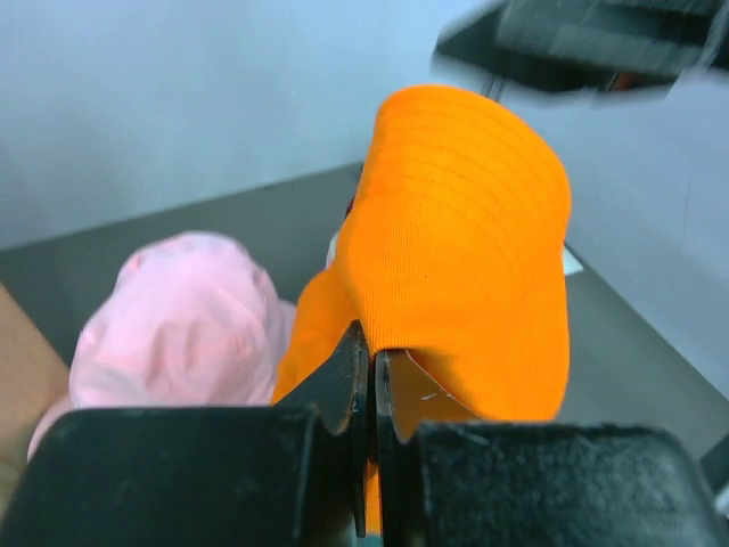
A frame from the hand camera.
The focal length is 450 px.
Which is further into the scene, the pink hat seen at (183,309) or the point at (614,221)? The point at (614,221)
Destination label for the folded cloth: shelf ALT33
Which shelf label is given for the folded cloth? Shelf ALT33
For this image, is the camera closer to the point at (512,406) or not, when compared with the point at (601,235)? Yes
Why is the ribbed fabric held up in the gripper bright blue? The fabric in the gripper is actually orange, not blue.
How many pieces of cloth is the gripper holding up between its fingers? The gripper is holding one piece of cloth.
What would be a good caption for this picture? Robot gripper lifting a piece of fabric
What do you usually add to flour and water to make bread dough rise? Yeast
